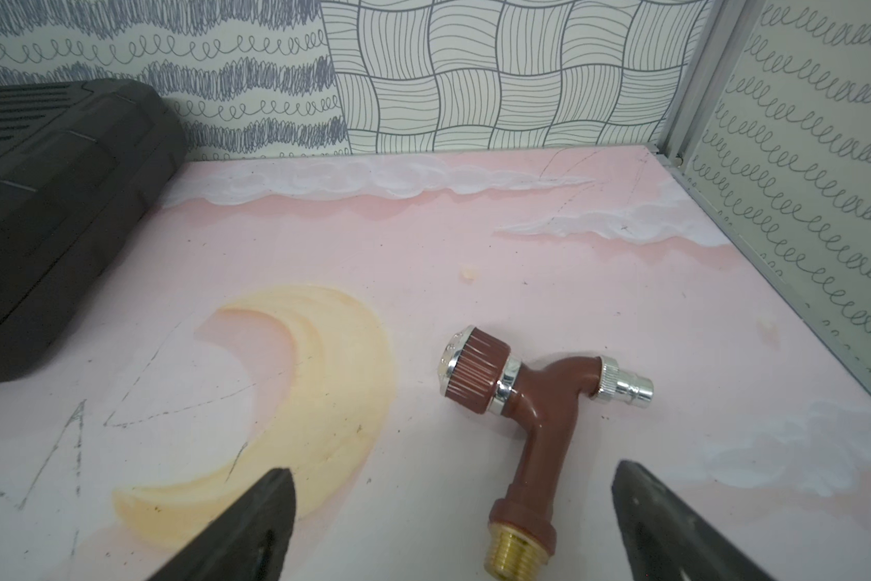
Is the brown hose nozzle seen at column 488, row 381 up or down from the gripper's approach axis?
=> down
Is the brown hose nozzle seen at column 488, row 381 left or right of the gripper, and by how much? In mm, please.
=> right by 17 mm
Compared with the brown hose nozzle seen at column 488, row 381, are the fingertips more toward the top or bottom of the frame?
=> bottom
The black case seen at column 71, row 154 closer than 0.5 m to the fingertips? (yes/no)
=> yes
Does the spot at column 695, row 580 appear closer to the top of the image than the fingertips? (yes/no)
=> no
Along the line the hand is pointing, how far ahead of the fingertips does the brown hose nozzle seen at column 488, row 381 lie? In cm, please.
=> roughly 6.9 cm
